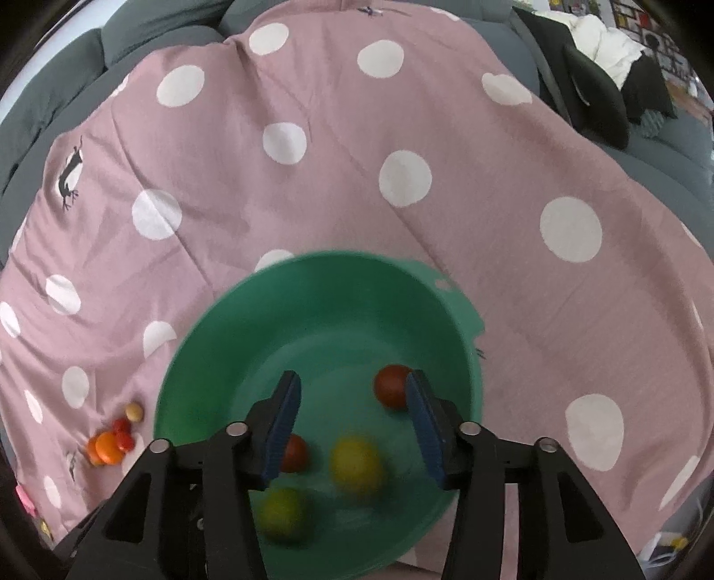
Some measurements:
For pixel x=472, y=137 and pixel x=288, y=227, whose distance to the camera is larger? pixel x=288, y=227
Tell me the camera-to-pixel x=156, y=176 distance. 24.3 centimeters
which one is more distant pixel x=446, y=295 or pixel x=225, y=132 pixel x=225, y=132
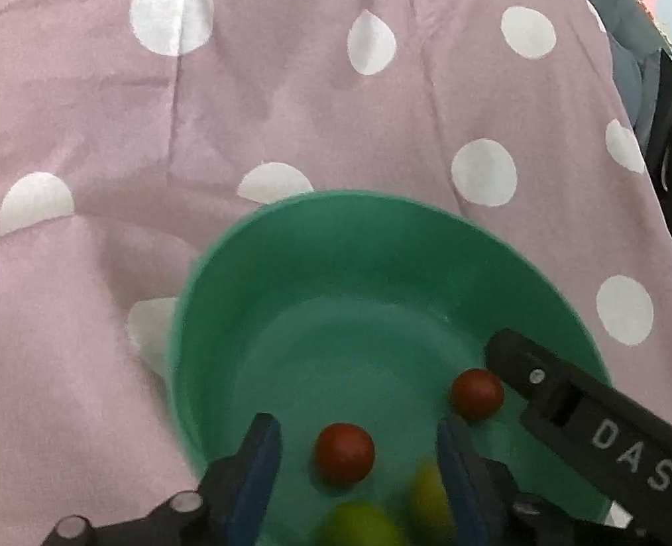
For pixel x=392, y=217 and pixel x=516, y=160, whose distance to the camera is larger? pixel x=516, y=160
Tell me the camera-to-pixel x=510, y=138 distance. 36.5 centimeters
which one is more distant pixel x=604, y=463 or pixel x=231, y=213 pixel x=231, y=213
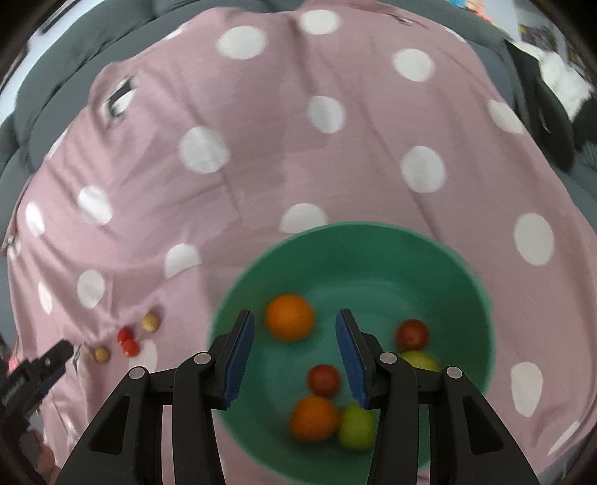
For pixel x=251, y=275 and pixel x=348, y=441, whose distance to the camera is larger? pixel x=251, y=275
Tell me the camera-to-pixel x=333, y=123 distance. 32.3 centimeters
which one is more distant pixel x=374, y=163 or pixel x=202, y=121 pixel x=374, y=163
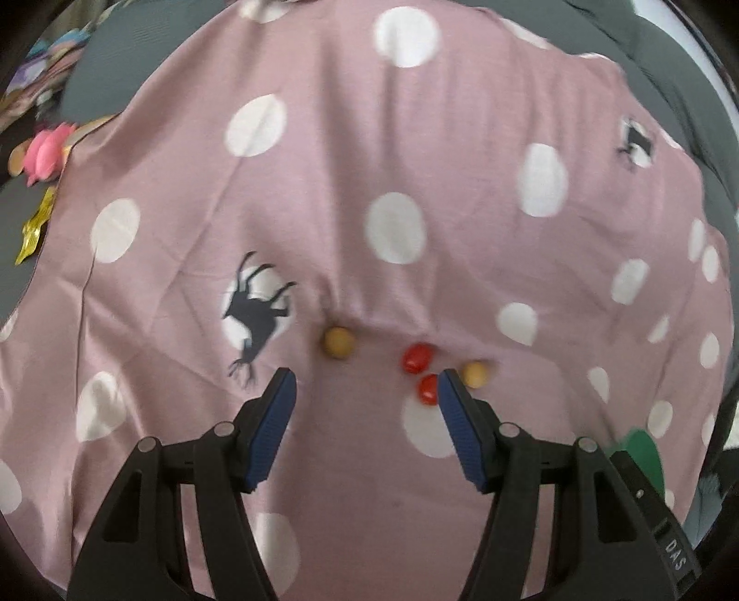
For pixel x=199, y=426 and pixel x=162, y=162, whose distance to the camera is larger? pixel x=162, y=162
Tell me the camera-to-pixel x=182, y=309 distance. 20.7 centimeters
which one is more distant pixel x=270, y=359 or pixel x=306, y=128 pixel x=306, y=128
